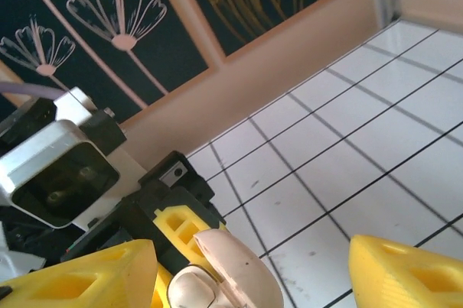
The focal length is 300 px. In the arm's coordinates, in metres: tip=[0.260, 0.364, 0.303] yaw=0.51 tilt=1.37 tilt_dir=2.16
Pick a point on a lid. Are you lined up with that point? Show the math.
Lid: at (236, 268)
Spot straight below the gripper: (279, 290)
Error right in the image ≈ -0.014 m
Error up in the image ≈ 0.008 m
Image right, in the arm's axes = (cos(yaw), sin(yaw)) = (cos(0.51), sin(0.51)) = (0.873, 0.488)
Image up, in the arm's axes = (-sin(yaw), cos(yaw)) = (-0.488, 0.873)
Move = error right × image right + error up × image up = -0.014 × (0.873, 0.488) + 0.008 × (-0.488, 0.873) = (-0.016, 0.000) m
New position = tip + move = (0.260, 0.364) + (-0.016, 0.000) = (0.244, 0.364) m
Distance to move = √((-0.016)² + 0.000²) = 0.016 m
Lined up (within 0.02 m)? 0.016 < 0.02, so yes
